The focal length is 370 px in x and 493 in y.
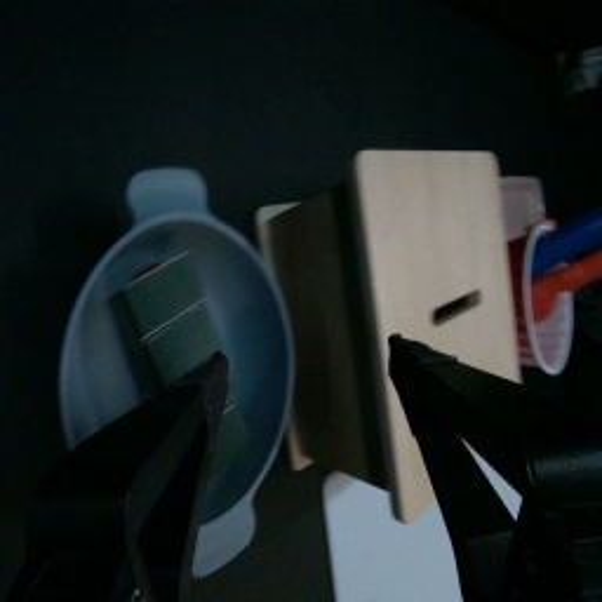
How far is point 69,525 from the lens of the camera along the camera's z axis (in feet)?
0.22

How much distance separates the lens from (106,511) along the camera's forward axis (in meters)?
0.07

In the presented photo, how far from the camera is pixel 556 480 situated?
2.83 inches

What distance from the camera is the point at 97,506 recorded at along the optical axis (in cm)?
6.9

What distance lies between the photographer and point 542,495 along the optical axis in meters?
0.07
